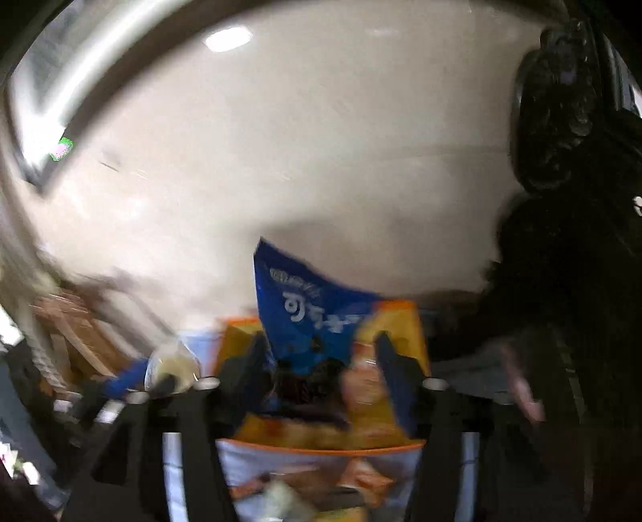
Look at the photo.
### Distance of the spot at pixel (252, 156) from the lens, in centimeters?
26.1 cm

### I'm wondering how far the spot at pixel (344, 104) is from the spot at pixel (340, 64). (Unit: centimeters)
4.7 cm

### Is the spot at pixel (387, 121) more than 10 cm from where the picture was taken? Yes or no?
yes

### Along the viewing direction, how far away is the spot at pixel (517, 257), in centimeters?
22.2 cm

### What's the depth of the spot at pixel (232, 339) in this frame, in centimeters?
42.7 cm

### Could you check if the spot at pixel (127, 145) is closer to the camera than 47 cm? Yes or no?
yes

